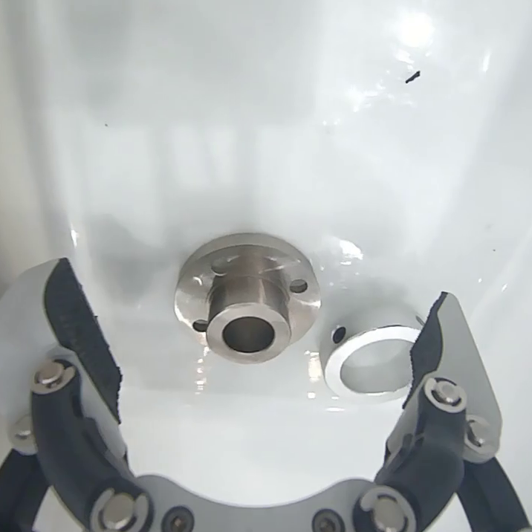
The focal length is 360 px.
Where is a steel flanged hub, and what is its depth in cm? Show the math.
Position in the image: (248, 297)
Edges: (205, 338), (294, 246)
Size in pixels = √((294 − 205)² + (338 − 246)²) = 128 px
Actual size ≈ 4.5 cm
Distance from the camera = focal length × actual size / size in pixels = 360 × 4.5 / 128 = 12.7 cm
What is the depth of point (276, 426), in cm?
19.8
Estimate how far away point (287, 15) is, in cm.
9.1
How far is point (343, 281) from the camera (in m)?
0.142
